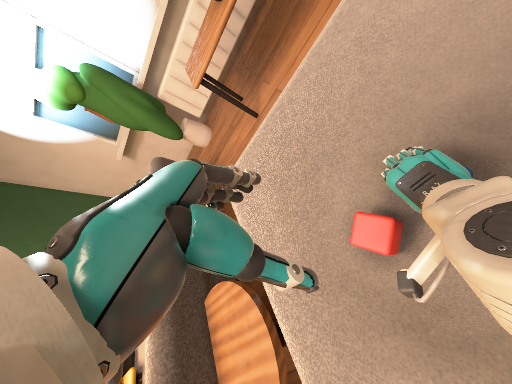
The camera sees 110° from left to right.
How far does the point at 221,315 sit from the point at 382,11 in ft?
3.37

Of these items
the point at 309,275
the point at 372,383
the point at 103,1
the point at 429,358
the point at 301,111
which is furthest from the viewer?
the point at 103,1

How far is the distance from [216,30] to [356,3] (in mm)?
1026

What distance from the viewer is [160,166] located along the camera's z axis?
1445mm

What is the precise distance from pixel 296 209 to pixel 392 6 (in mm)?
417

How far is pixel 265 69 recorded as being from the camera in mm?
1673

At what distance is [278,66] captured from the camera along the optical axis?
60.32 inches

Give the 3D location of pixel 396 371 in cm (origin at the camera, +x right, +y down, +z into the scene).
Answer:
(18.3, 23.4, 23.6)

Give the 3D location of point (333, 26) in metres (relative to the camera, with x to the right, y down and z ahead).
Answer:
(0.182, -0.389, 0.426)

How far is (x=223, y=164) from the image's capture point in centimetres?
192.1

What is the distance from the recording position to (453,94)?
0.808ft

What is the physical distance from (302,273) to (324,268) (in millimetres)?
289

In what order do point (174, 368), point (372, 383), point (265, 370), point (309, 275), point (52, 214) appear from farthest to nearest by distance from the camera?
point (52, 214) > point (174, 368) > point (265, 370) > point (372, 383) > point (309, 275)

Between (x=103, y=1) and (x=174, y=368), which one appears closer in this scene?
(x=174, y=368)

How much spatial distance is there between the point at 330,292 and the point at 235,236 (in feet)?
1.08

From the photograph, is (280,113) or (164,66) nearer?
(280,113)

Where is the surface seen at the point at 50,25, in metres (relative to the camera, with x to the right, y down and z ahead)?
(-1.743, -1.412, 1.536)

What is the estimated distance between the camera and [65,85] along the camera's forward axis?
1.54m

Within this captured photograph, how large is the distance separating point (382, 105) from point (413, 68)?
2.45 inches

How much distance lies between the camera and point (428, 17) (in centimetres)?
28.6

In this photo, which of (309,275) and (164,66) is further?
(164,66)

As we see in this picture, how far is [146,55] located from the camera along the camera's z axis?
5.787 feet

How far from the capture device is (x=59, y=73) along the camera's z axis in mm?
1507
